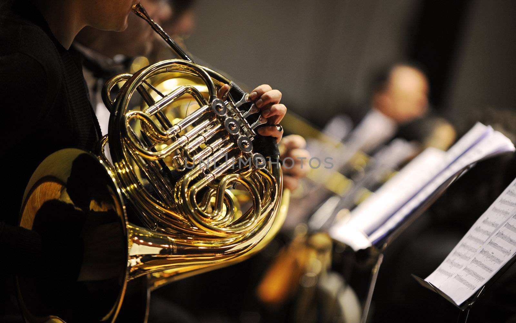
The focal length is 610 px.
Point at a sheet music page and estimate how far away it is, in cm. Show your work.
Pixel: (388, 198)
Opposite edges: (340, 240), (442, 151)
Apparent size = √((442 − 340)² + (240 − 151)²) = 135 px
Actual size ≈ 27.0 cm
Distance from the camera = focal length × actual size / apparent size = 610 × 27.0 / 135 = 122.0 cm
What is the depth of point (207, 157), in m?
1.024
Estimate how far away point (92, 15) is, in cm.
101.9
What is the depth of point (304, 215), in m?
1.714
